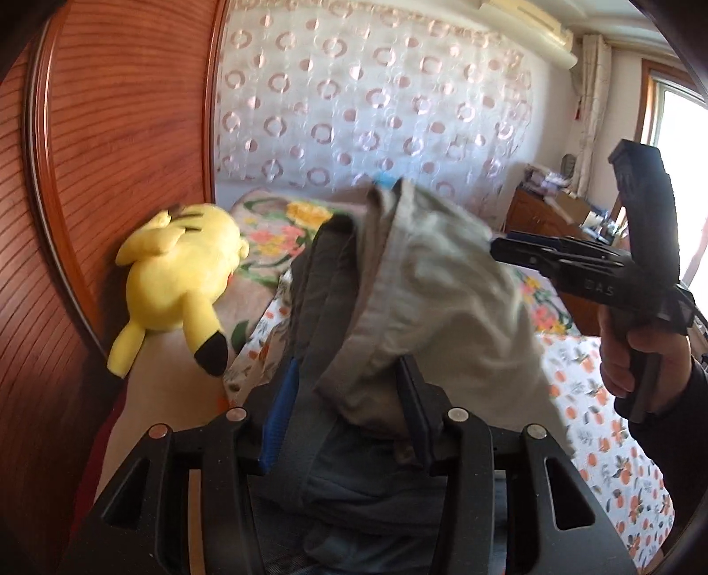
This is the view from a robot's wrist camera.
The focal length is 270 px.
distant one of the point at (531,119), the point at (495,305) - The point at (531,119)
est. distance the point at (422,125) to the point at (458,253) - 1.8 metres
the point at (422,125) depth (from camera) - 1.5 metres
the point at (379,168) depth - 1.7 metres
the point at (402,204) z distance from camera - 0.2 metres
